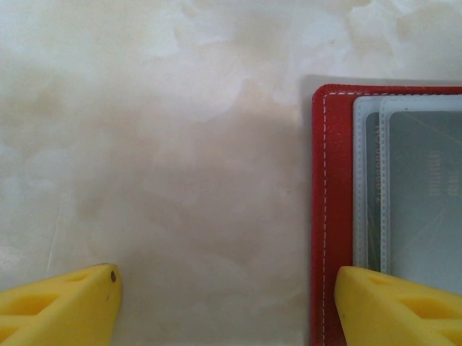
The forward distance from the fingertips along the tool axis to the red card holder near x=334, y=99 is 2.6 cm.
The TCP must translate sideways to align with the red card holder near x=334, y=99, by 3.5 cm to the right.
In the wrist camera image, the vertical offset of the red card holder near x=334, y=99 from the gripper's pointing line is 5.4 cm up.
